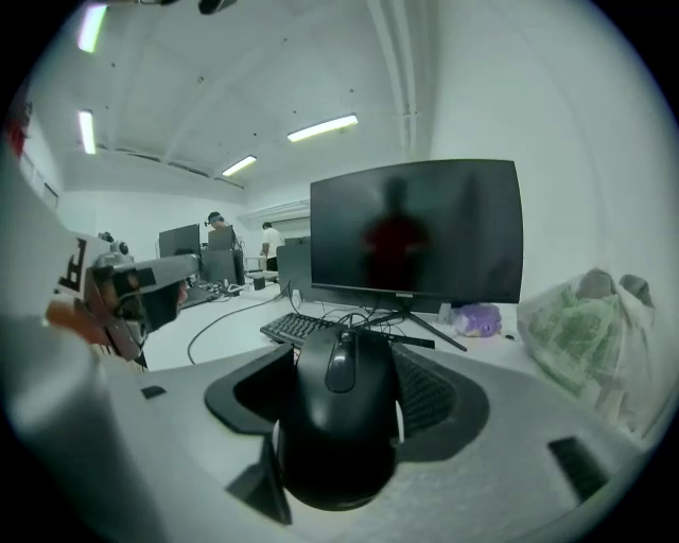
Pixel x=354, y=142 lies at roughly 2.98 m from the camera.
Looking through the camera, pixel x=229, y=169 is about 3.03 m away.
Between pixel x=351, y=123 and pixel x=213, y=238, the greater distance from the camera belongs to pixel x=351, y=123.
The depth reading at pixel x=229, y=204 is 4.39 m.
